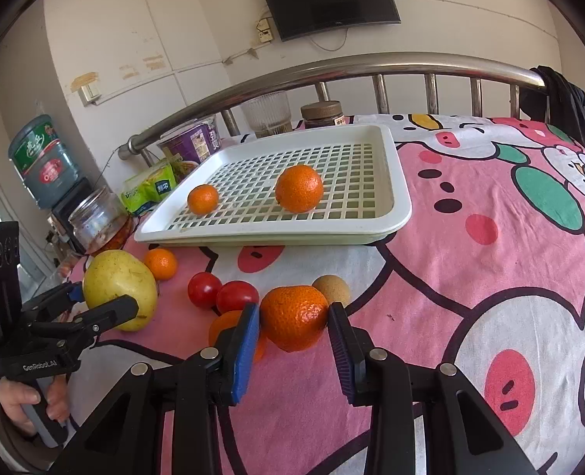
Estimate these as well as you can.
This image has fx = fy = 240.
1. Which is farther out, point 160,336 or point 358,392? Reply in plain English.
Between point 160,336 and point 358,392, the more distant from the lens is point 160,336.
2. What is the distance between the camera and point 241,388? Reply in plain English.
Point 241,388 appears at a camera distance of 6.7 centimetres.
3. Is point 227,381 set back farther from the camera than point 437,245? Write 1 for yes and 0 for no.
0
4. What's the camera depth reading for point 229,172? Reply in plain English.
Relative to the camera, point 229,172 sits at a depth of 37.6 centimetres.
5. Along the viewing direction, how far away is point 404,194? Reply in plain English.
Point 404,194 sits 17.2 centimetres from the camera.
